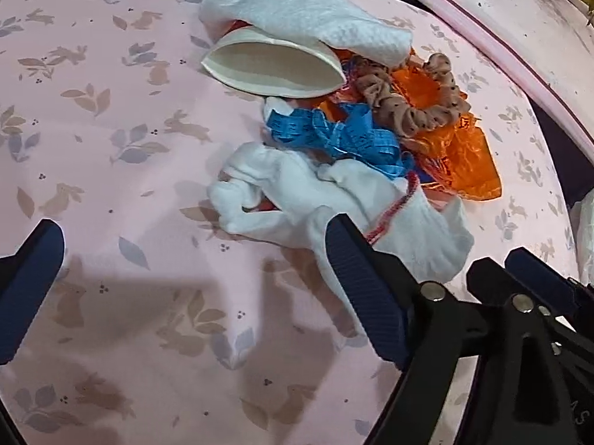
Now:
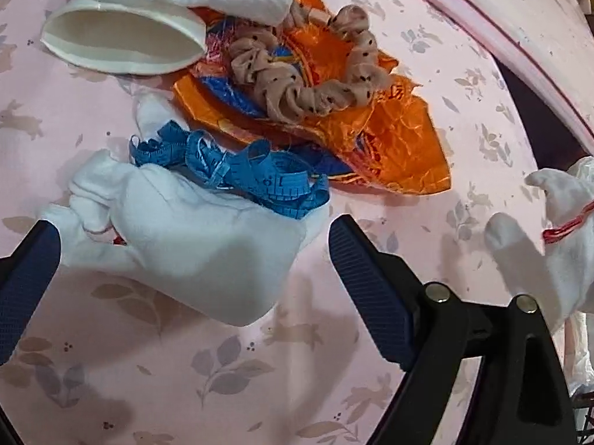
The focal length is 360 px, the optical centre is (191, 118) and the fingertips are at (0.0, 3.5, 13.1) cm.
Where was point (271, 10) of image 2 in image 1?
[395, 56]
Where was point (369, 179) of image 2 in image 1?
[446, 187]
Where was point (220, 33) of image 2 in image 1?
[348, 70]
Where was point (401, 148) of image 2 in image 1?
[465, 166]
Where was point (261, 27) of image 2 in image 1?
[378, 67]
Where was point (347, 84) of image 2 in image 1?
[445, 107]
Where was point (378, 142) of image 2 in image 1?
[449, 162]
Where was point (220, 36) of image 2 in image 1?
[349, 72]
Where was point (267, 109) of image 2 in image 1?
[393, 125]
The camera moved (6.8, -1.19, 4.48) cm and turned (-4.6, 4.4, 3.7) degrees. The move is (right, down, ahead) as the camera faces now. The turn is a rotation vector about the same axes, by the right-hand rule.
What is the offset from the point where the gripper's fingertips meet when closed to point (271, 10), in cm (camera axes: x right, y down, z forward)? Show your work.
In image 1: (395, 56)
Lens distortion: too large to triangulate
Depth ≈ 14.4 cm
Right of the camera ≈ 3.4 cm
Down from the camera ≈ -4.5 cm
From the fingertips = (right, down, depth) − fingertips = (3.4, -4.5, 14.4) − (0.0, 3.5, 13.1) = (3.4, -8.0, 1.3) cm
Between the fingers? no
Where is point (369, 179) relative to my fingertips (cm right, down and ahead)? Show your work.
In image 1: (446, 187)
Lens distortion: too large to triangulate
Depth ≈ 16.3 cm
Right of the camera ≈ 8.9 cm
Down from the camera ≈ 3.0 cm
From the fingertips = (right, down, depth) − fingertips = (8.9, 3.0, 16.3) − (0.0, 3.5, 13.1) = (8.9, -0.5, 3.2) cm
Between the fingers? no
